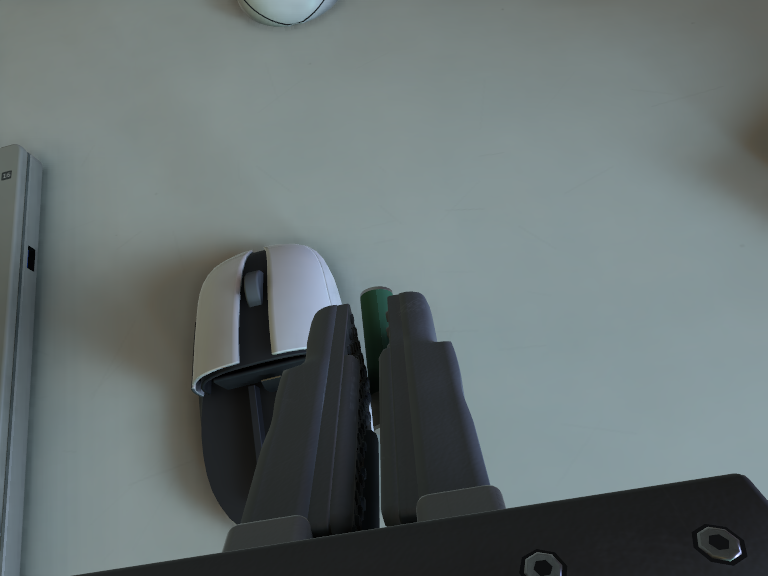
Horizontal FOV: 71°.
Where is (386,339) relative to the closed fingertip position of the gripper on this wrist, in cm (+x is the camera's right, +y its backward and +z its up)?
(0.2, -0.6, 0.0)

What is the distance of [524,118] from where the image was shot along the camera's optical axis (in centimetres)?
26.8

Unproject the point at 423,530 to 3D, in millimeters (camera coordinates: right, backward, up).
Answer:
(5, -63, -28)

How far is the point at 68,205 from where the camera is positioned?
0.928ft

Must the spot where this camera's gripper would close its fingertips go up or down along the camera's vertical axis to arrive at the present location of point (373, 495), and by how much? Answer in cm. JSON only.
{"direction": "down", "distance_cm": 2.9}

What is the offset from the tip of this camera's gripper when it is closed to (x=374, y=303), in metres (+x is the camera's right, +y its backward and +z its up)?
(-0.001, -0.012, 0.011)

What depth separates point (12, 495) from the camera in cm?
21.8

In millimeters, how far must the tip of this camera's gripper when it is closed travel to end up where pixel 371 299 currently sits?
17

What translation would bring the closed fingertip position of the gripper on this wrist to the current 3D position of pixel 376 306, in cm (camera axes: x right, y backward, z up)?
(-0.1, -1.1, 1.0)

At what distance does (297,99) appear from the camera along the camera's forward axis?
291 millimetres

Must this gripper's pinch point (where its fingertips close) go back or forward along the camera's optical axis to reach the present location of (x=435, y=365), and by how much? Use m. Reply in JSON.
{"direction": "back", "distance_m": 0.043}

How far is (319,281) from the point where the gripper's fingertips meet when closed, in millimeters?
75

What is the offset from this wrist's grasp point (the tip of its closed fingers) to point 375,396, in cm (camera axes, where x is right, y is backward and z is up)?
(-0.1, 0.1, -1.5)

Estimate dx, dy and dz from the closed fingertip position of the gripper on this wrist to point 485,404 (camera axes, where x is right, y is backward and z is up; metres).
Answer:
(0.043, -0.065, -0.032)

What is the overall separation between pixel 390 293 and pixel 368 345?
1.9 centimetres

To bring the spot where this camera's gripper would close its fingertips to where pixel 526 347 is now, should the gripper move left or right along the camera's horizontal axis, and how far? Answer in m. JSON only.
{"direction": "right", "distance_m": 0.061}

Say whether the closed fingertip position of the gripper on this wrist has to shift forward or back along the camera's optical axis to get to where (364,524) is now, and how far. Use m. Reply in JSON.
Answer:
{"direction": "back", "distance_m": 0.047}

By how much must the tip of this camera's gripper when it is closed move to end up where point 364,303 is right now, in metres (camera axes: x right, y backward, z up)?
(-0.004, -0.014, 0.010)

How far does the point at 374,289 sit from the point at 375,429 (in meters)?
0.043
